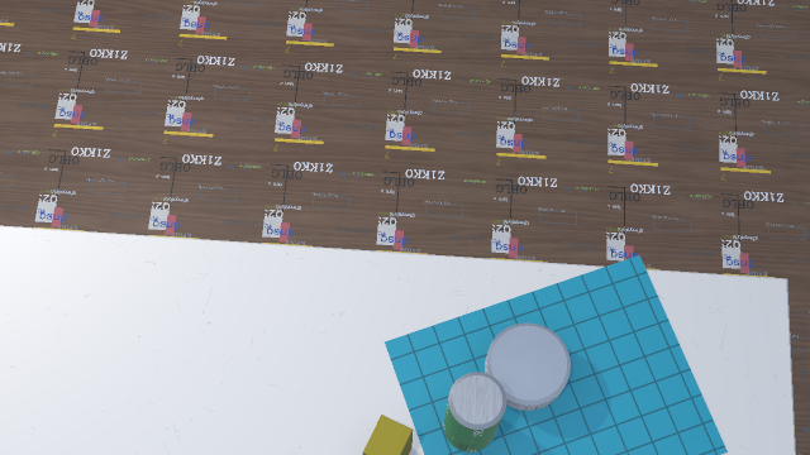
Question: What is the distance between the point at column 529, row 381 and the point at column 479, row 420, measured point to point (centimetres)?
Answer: about 12.9 cm

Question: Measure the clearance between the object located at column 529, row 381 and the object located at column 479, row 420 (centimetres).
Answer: about 1.4 cm

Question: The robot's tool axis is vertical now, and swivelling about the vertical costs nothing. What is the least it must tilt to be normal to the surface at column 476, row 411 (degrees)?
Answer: about 0 degrees

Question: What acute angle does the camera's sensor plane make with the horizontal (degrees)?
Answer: about 20 degrees

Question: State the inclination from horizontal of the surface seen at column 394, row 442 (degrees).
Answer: about 0 degrees

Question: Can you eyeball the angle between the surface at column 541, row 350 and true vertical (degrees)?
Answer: about 90 degrees

